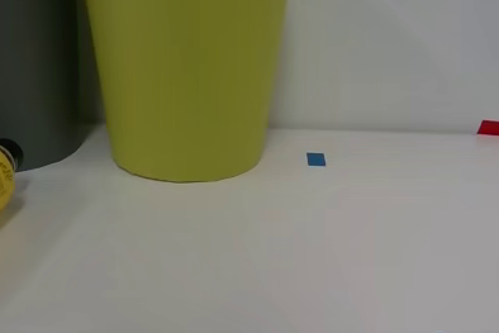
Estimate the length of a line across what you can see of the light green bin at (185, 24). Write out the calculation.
Physical size ≈ 16.7 cm
Edges: (92, 28), (278, 49)
Size in the image = √((278 - 92)² + (49 - 28)²) = 187 px
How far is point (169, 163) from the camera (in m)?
0.46
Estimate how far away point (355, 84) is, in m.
0.60
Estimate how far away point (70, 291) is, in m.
0.31
